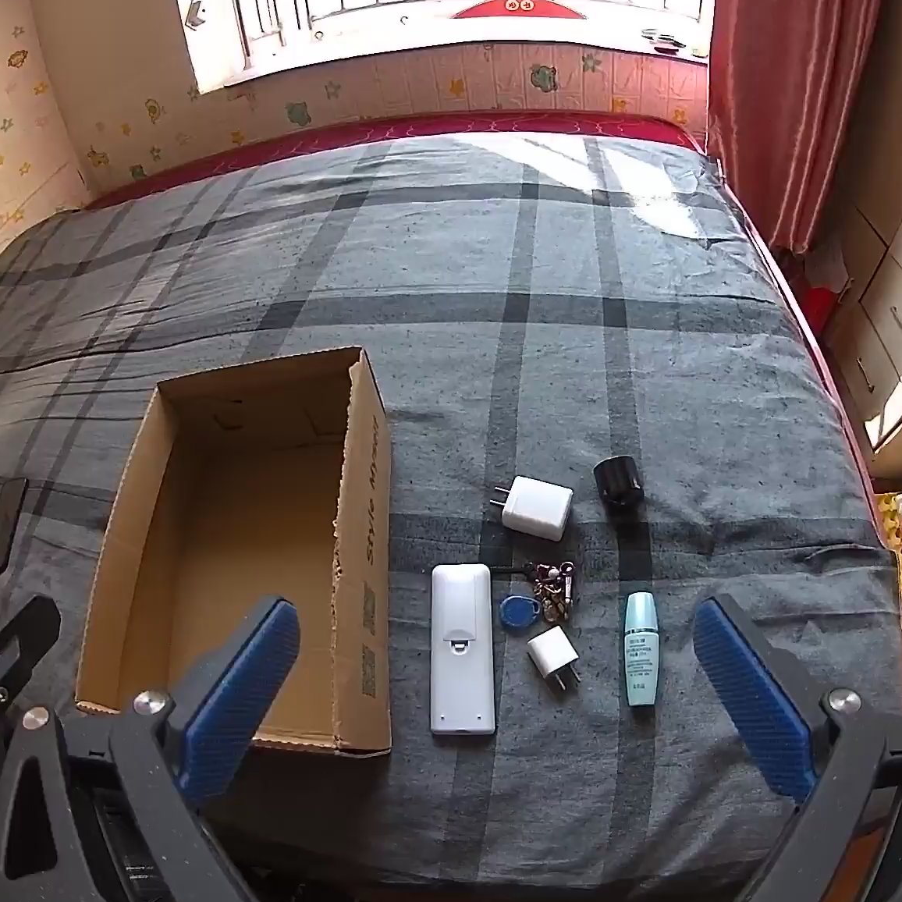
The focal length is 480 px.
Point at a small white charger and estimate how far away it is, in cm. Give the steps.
Position in the image: (537, 509)
Edges: (504, 499), (568, 516)
Apparent span = √((568 - 504)² + (516 - 499)²) = 66 px
True span ≈ 5.4 cm
Depth = focal length × true span / apparent span = 480 × 5.4 / 66 = 39.3 cm
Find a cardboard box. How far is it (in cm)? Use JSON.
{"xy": [255, 487], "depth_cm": 42.7}
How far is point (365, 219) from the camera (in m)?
0.680
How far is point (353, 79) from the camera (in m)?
0.960
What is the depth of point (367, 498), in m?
0.338
